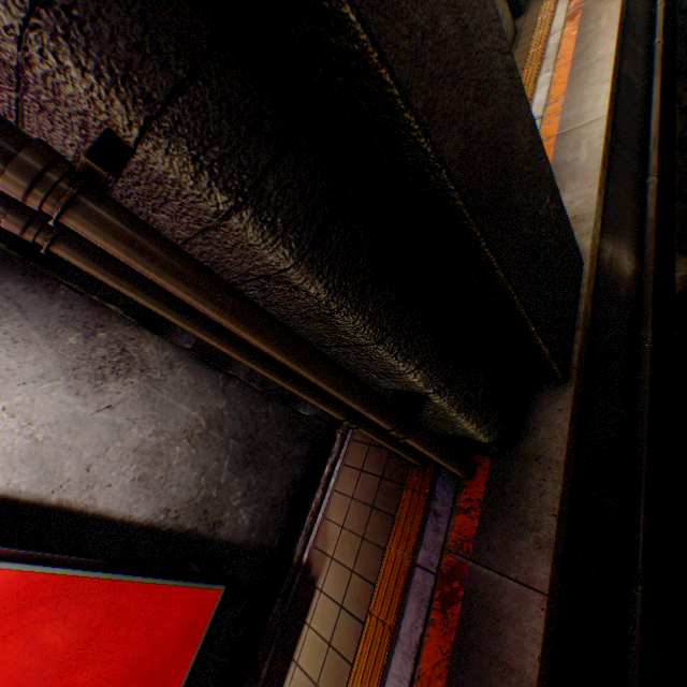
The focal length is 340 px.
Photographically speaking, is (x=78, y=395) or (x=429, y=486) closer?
(x=78, y=395)

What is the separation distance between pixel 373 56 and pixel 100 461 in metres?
3.56

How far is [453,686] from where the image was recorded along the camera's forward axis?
2.77 m

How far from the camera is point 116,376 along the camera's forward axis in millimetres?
3096

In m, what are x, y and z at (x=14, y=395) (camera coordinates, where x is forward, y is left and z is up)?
(2.64, 2.53, -0.40)

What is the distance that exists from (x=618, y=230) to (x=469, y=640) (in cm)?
518

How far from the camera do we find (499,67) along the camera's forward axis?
237 cm

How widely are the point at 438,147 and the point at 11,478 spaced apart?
3750 millimetres

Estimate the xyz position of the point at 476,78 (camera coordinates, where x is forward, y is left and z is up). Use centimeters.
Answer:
(211, -81, 162)

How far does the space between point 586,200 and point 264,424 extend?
489 centimetres

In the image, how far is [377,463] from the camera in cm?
432

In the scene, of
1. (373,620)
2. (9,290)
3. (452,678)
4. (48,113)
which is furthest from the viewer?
(373,620)

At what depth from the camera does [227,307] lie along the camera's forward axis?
1.74 meters

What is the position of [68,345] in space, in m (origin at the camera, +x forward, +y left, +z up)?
(2.86, 2.30, -0.01)

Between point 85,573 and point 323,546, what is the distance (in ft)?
8.35

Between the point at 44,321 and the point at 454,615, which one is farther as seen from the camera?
the point at 454,615

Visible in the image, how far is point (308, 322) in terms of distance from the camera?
7.70 feet

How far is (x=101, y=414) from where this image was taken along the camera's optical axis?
301cm

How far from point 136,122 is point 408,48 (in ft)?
4.13

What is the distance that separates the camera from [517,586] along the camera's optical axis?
2.83 m

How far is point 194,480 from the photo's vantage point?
11.6 feet

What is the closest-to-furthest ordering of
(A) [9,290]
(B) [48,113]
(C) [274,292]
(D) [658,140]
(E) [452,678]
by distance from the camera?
(B) [48,113] → (C) [274,292] → (A) [9,290] → (E) [452,678] → (D) [658,140]

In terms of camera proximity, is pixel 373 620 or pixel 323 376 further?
pixel 373 620
